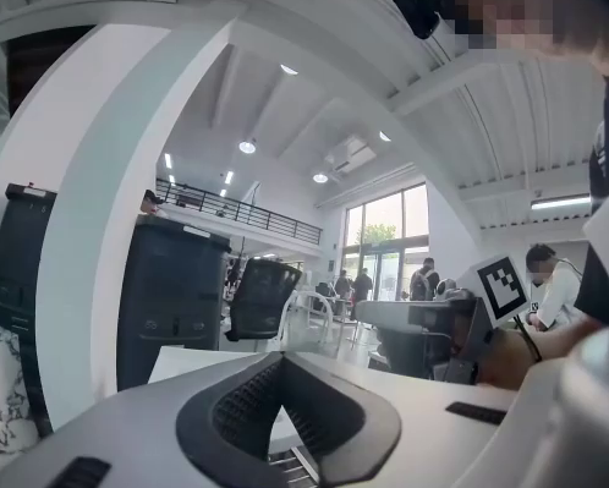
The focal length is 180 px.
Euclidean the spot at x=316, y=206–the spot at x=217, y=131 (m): 4.53
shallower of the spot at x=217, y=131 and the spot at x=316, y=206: spot at x=217, y=131
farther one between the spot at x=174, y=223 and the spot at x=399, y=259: spot at x=399, y=259
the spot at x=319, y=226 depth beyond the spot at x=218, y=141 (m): 2.38
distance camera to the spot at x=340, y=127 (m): 4.96
